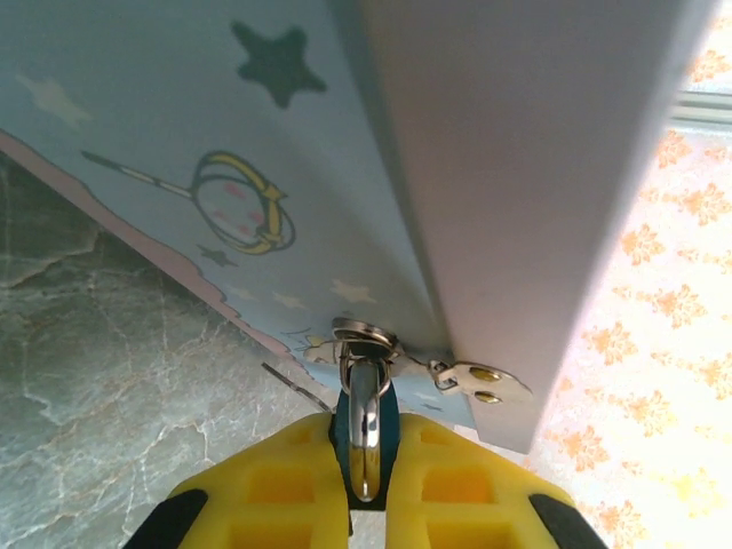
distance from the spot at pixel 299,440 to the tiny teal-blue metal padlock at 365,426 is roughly 18mm
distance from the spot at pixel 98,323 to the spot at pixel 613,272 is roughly 659mm
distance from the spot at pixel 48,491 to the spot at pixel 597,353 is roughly 636mm
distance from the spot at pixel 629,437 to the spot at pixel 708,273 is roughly 234mm
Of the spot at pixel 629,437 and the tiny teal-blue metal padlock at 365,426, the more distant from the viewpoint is the spot at pixel 629,437.
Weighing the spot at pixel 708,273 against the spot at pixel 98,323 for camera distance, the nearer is the spot at pixel 98,323.
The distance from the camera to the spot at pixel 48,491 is 95mm.
